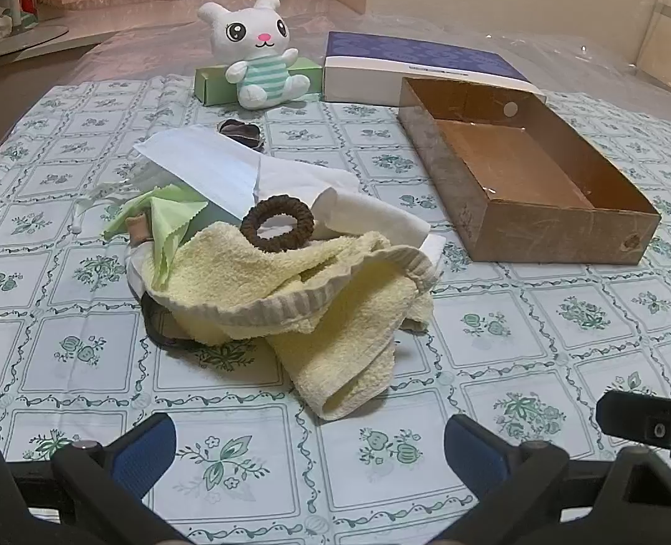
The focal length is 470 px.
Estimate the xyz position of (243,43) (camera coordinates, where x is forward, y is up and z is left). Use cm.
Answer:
(58.3, 32.1, 12.4)

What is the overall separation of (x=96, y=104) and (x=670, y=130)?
1218 millimetres

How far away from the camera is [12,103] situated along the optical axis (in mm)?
1270

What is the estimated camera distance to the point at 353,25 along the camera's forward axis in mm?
1139

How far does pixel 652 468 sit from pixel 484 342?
0.873 ft

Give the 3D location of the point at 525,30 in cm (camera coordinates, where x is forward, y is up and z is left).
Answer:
(145.0, 90.0, -70.5)

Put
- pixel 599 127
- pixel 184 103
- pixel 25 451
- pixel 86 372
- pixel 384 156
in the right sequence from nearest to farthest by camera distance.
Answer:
pixel 25 451 → pixel 86 372 → pixel 384 156 → pixel 184 103 → pixel 599 127

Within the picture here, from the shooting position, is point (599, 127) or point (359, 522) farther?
point (599, 127)

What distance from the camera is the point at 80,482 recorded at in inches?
2.80

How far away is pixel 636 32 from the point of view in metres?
1.47

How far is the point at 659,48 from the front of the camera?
141.2 centimetres

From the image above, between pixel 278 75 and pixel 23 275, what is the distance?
448 millimetres

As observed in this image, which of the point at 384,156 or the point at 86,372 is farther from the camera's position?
the point at 384,156

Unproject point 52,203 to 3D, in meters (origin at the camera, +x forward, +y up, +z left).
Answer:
(0.424, 0.079, 0.297)

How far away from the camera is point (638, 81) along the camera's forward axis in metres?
1.28

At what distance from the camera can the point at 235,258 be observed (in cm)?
29.5

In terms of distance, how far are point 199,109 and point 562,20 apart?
4.973ft

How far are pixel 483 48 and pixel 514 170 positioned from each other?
0.75 meters

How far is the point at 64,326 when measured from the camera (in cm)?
30.4

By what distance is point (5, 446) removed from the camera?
8.81 inches

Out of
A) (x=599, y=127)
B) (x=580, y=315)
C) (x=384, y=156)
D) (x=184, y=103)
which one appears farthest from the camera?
(x=599, y=127)

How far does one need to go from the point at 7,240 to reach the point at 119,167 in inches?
6.18

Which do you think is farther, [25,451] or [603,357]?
[603,357]
